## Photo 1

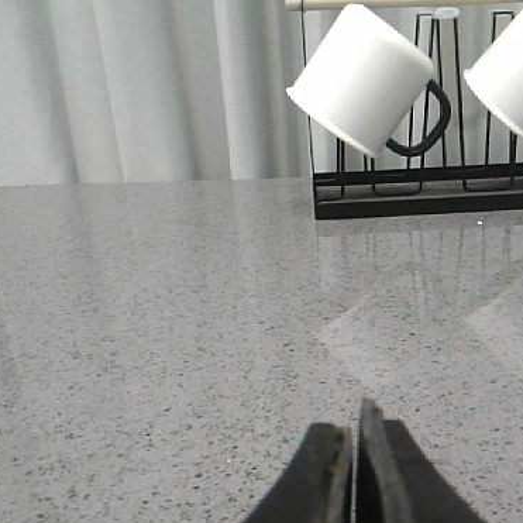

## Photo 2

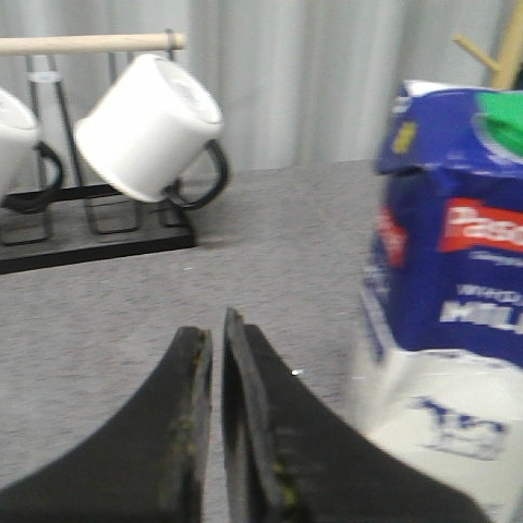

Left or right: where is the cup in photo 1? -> Right.
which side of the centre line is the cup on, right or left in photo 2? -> Left.
